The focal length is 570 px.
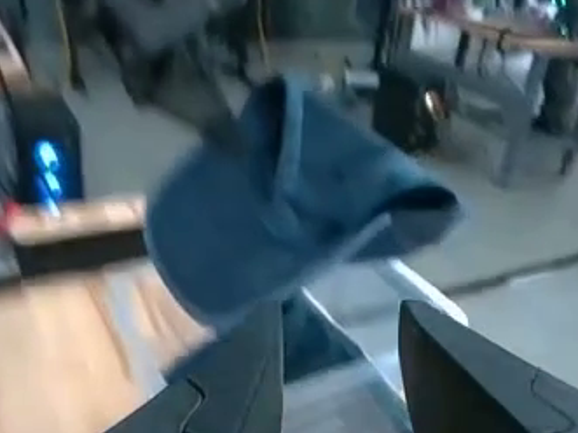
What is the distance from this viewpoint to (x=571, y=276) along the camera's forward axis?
258.3 centimetres

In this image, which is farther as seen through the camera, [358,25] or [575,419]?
[358,25]

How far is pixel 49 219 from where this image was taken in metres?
0.81

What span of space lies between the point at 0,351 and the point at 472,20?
11.022ft

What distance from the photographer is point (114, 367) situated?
57.5 centimetres

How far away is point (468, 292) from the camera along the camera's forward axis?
2.39m

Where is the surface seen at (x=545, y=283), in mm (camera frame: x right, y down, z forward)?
(1152, 302, 2519)

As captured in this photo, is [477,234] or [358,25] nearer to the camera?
[477,234]

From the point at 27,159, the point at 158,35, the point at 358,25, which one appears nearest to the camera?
the point at 158,35

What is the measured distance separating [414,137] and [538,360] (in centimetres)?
195.3

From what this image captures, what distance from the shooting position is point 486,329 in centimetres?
217.2

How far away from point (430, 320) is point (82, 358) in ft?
1.82

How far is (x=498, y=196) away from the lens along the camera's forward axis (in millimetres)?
3333

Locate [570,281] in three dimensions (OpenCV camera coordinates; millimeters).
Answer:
(1272, 297, 2536)

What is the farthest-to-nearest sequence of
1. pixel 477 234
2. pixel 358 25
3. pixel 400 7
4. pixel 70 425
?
pixel 358 25
pixel 400 7
pixel 477 234
pixel 70 425

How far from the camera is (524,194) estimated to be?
11.152ft

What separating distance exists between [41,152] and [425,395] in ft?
7.83

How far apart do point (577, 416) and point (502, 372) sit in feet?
0.04

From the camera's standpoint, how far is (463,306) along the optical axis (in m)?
2.29

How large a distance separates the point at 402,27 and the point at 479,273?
2299 mm

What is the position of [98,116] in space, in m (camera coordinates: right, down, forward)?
(-1.269, -0.668, 3.838)

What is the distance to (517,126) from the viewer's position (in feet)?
10.99

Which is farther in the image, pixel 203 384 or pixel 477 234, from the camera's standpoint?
pixel 477 234
